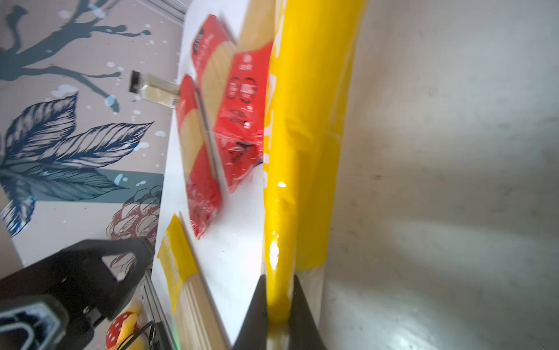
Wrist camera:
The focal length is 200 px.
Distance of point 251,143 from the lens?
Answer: 185 millimetres
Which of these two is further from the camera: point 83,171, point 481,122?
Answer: point 83,171
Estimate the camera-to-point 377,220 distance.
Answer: 117 millimetres
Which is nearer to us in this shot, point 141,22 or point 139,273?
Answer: point 139,273
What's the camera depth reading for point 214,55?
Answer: 281 millimetres
